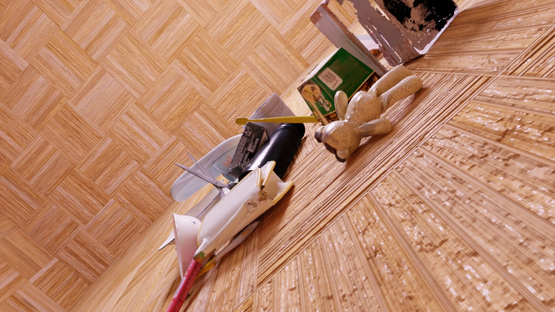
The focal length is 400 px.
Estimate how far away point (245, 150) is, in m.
0.821
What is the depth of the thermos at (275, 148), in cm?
80.7
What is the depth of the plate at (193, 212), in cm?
82.8
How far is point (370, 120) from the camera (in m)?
0.499
